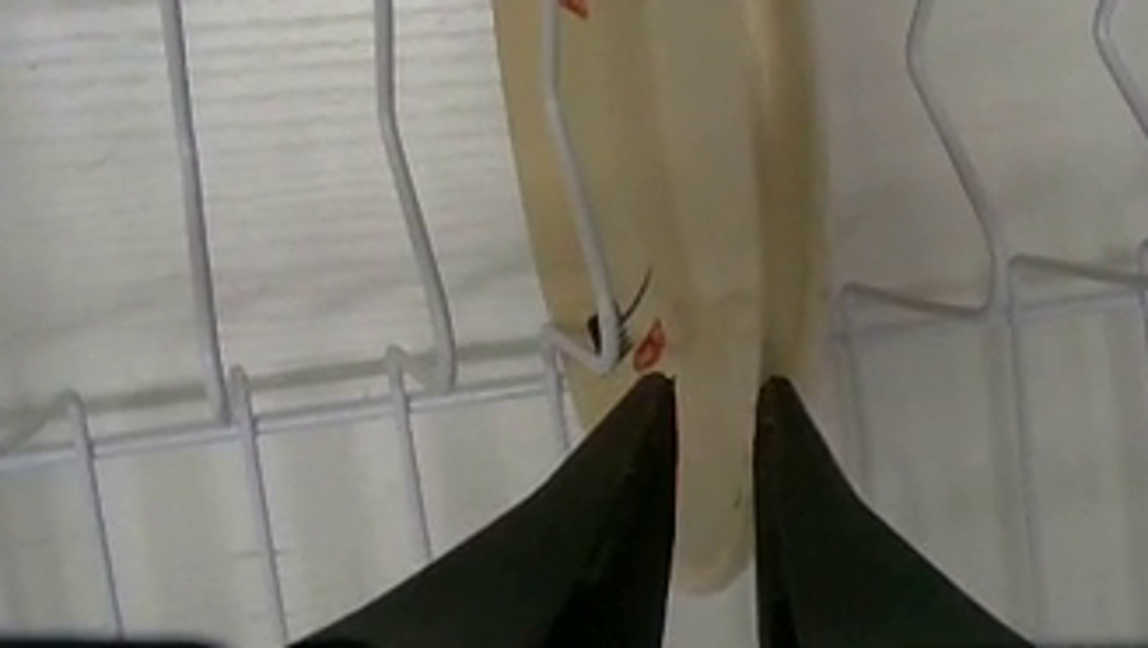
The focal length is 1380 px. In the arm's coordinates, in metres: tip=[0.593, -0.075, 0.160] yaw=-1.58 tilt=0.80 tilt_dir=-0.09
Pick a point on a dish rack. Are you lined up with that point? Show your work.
Dish rack: at (85, 197)
Going straight down, the gripper lands at: (691, 272)
Error right in the picture ≈ -0.124 m
Error up in the picture ≈ 0.017 m
Picture right, in the arm's axes = (cos(yaw), sin(yaw)) = (cos(-1.58), sin(-1.58)) = (-0.009, -1.000)
Picture up, in the arm's axes = (-sin(yaw), cos(yaw)) = (1.000, -0.009)
Move = error right × picture right + error up × picture up = -0.124 × (-0.009, -1.000) + 0.017 × (1.000, -0.009) = (0.018, 0.124) m
Target = tip + move = (0.593, -0.075) + (0.018, 0.124) = (0.611, 0.049) m
Length of the move = √(0.018² + 0.124²) = 0.125 m
Lined up (within 0.02 m)? 0.125 ≥ 0.02, so no
